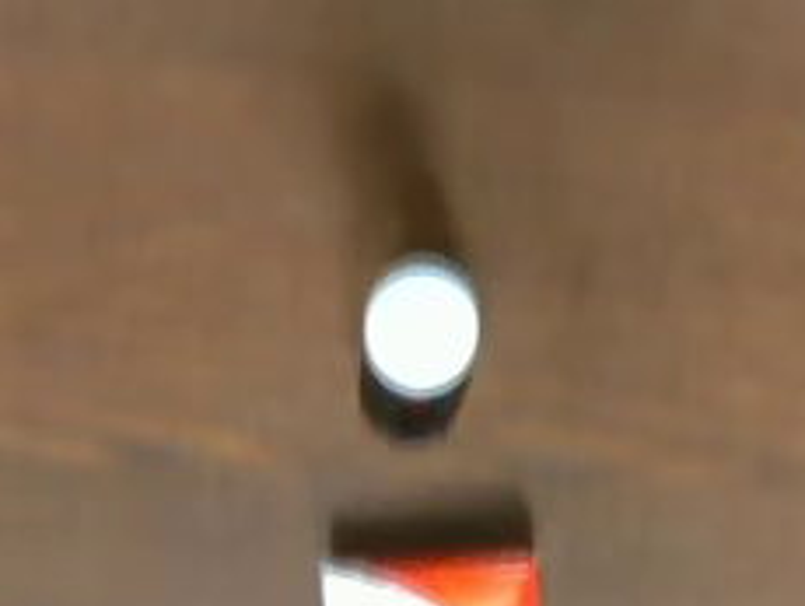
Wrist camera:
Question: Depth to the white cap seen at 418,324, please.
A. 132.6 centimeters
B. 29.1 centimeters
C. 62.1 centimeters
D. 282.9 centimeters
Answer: B

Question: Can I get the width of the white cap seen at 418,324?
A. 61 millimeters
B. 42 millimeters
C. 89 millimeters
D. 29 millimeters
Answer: D

